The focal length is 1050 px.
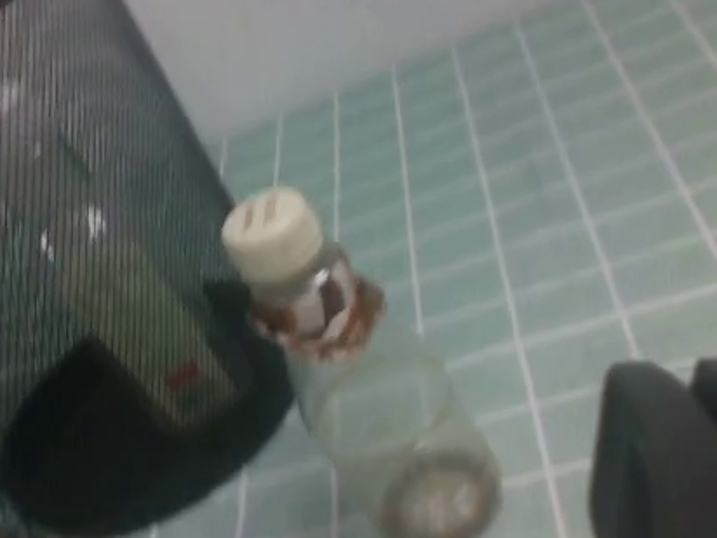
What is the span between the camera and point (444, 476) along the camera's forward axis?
1.391ft

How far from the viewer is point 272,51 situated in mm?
778

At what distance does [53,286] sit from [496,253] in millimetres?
242

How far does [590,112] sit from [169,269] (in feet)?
0.963

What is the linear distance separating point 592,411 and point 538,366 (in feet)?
0.141

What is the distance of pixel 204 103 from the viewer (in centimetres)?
80.3

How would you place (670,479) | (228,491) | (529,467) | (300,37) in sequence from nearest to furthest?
(670,479) < (529,467) < (228,491) < (300,37)

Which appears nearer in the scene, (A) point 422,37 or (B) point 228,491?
(B) point 228,491

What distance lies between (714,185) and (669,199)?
0.022 metres

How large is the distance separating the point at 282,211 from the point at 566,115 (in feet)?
1.141

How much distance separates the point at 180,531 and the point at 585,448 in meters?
0.203

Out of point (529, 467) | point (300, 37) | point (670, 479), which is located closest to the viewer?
point (670, 479)

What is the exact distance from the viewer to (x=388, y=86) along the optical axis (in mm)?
820

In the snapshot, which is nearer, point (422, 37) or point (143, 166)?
point (143, 166)

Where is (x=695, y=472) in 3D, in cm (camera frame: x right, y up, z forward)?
(2.9, -1.8, 9.5)

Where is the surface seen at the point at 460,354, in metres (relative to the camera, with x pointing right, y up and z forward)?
(0.051, -0.043, 0.535)

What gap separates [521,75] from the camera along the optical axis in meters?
0.737

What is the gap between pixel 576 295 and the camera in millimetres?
532

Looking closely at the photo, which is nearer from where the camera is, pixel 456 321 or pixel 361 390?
pixel 361 390

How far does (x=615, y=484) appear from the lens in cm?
11.3

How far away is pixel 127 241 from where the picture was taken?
48.9 centimetres

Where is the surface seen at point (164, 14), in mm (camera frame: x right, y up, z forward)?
(-141, 185, 759)

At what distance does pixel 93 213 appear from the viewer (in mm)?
475
